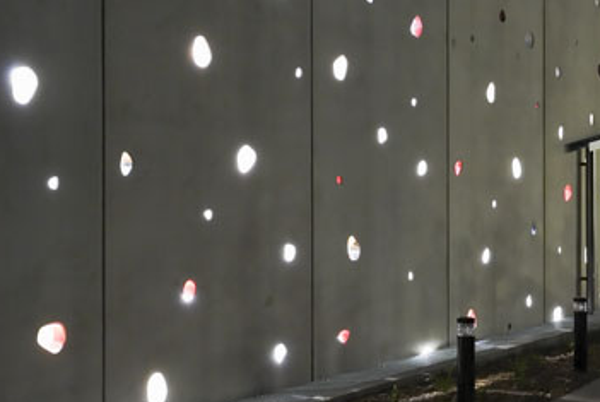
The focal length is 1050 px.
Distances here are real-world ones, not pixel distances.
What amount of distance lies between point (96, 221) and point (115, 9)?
1373 mm

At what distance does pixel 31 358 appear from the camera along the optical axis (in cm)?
621

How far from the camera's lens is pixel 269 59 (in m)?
8.08

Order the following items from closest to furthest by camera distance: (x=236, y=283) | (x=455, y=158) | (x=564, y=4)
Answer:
(x=236, y=283)
(x=455, y=158)
(x=564, y=4)

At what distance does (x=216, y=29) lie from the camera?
7.57m

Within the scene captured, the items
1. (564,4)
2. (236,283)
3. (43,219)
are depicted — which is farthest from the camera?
(564,4)

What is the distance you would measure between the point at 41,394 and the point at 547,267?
24.8 ft

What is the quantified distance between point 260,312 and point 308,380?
0.87 metres

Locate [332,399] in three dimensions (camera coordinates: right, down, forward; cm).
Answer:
(24, 146, 776)

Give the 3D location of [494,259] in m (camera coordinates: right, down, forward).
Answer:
(2.07, 0.62, 11.28)

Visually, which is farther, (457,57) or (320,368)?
(457,57)

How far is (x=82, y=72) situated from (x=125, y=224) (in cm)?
104

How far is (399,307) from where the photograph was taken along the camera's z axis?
9.71 meters

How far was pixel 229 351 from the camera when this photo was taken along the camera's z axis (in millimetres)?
7752

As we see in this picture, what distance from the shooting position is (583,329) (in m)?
9.26

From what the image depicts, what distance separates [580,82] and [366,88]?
16.3 feet

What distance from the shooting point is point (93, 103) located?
6543mm

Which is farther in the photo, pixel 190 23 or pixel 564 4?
pixel 564 4

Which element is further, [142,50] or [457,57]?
[457,57]

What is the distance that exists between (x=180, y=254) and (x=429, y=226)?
3.55 m

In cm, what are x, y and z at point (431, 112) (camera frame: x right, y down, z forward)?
(127, -86, 1016)

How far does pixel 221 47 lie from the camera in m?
7.61

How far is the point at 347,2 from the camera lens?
29.4 feet
